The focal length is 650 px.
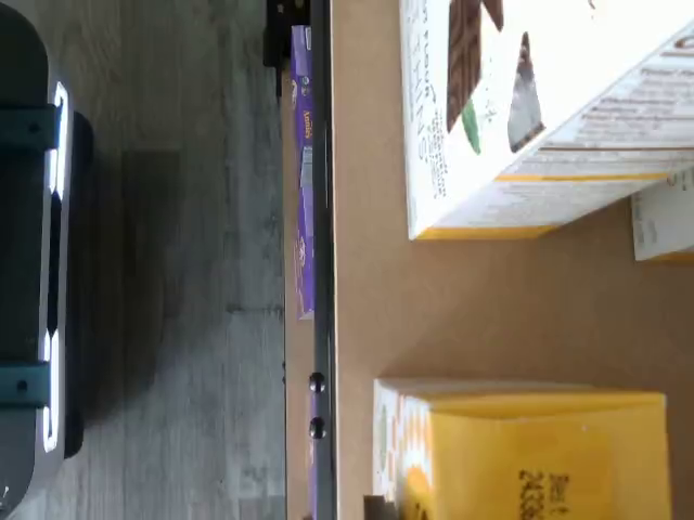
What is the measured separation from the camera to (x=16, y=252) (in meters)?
0.62

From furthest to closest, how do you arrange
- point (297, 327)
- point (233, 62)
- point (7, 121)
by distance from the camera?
point (233, 62)
point (297, 327)
point (7, 121)

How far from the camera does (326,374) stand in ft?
0.95

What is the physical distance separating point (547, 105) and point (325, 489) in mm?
200

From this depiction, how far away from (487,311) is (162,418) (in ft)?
2.54

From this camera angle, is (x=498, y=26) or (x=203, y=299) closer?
(x=498, y=26)

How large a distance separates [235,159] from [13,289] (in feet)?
1.48

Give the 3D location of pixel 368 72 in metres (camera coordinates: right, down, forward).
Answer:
(0.005, -0.081, 0.267)

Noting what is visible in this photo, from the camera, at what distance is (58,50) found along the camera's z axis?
98.2 cm

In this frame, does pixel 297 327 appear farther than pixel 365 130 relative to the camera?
Yes

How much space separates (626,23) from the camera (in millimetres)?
101

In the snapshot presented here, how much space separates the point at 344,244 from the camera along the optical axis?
0.840ft

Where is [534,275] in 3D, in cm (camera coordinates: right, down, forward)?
(7.1, 0.2, 26.2)

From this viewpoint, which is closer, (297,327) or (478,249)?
(478,249)

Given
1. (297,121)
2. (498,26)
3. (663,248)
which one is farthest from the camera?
(297,121)

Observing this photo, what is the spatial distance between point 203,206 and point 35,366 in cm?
44.8

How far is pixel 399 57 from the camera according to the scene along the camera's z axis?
270mm

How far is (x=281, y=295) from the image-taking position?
38.62 inches

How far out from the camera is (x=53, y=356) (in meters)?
0.64

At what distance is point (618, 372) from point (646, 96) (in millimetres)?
171

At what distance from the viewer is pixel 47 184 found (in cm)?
63.0

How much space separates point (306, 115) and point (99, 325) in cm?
44.7

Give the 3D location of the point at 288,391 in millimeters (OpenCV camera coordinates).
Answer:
(-92, 165, 898)
